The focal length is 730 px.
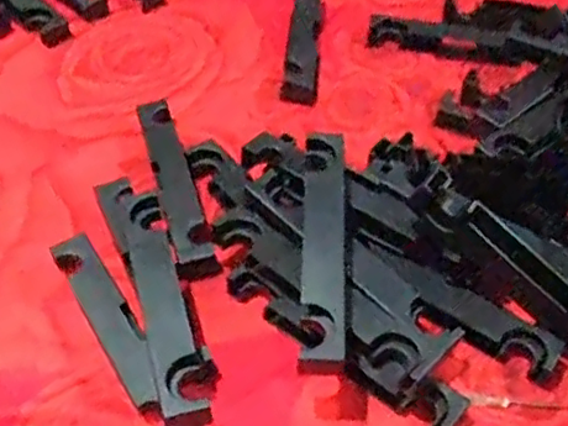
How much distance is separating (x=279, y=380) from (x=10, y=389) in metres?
0.186

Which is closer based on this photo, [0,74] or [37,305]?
[37,305]

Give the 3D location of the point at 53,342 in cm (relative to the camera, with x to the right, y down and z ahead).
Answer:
(-16.9, 9.6, 54.1)

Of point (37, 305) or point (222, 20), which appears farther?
point (222, 20)

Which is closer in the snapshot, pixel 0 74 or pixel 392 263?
pixel 392 263

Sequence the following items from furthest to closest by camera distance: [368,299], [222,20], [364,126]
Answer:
1. [222,20]
2. [364,126]
3. [368,299]

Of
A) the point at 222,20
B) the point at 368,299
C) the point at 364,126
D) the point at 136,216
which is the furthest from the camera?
the point at 222,20

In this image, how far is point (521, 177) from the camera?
1.957 ft

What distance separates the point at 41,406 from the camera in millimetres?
501

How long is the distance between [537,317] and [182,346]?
253mm

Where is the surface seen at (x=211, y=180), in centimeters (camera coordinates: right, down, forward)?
(-6.2, -2.7, 63.4)

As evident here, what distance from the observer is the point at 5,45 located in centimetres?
78.3

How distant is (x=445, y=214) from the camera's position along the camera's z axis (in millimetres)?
518

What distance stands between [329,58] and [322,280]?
346 millimetres

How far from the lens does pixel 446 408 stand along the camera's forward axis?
1.591 ft

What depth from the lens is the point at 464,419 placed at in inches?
19.10

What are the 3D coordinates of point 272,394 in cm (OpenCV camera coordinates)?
(-0.8, 12.8, 50.6)

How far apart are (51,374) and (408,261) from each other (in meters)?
0.272

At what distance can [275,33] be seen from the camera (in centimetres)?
80.1

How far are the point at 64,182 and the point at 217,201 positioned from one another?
0.141 m

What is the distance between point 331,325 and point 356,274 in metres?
0.060

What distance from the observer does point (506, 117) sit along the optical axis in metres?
0.640

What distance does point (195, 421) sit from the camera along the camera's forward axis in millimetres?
454
